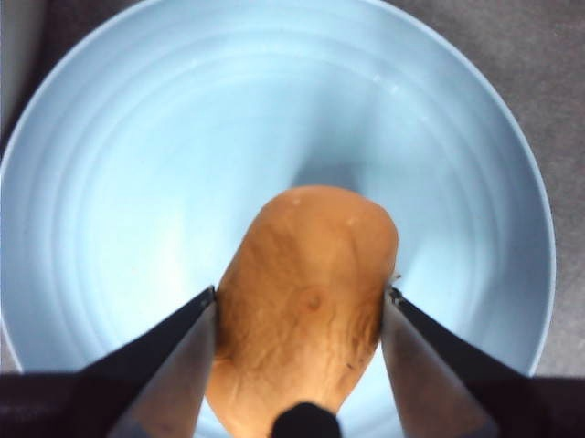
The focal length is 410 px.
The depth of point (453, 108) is 14.4 centimetres.
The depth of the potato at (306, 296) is 11.3 centimetres.
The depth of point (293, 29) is 14.4 centimetres.
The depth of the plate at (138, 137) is 16.4 centimetres.
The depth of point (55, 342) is 16.9 centimetres.
